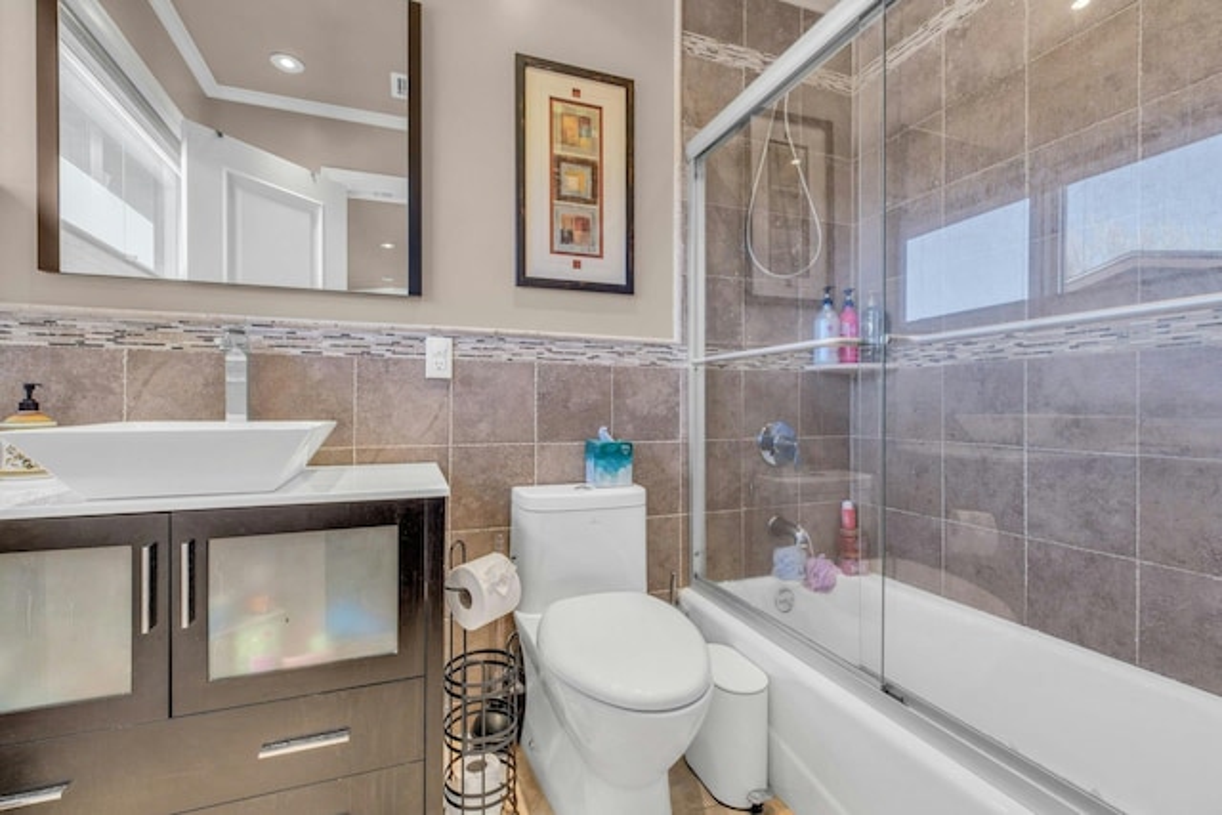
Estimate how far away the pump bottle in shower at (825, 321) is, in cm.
170.3
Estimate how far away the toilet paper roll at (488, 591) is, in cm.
138.3
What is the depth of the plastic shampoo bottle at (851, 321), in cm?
162.8
